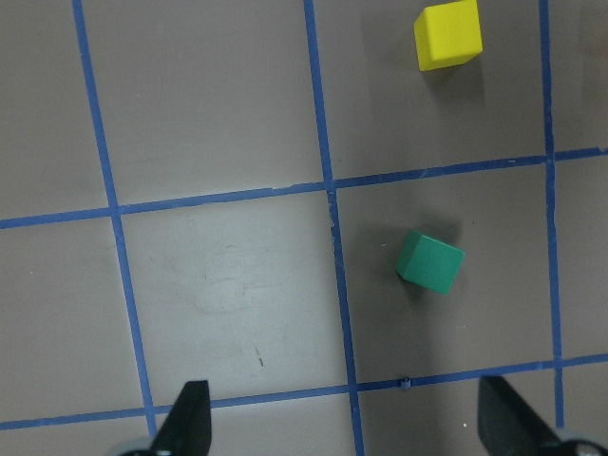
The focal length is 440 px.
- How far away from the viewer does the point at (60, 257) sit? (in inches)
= 19.4
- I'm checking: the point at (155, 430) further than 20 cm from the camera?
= Yes
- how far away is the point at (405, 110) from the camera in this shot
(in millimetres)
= 472
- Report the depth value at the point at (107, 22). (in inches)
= 18.0
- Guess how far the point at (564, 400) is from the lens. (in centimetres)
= 51.9
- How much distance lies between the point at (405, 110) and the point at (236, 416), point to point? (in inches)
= 15.7
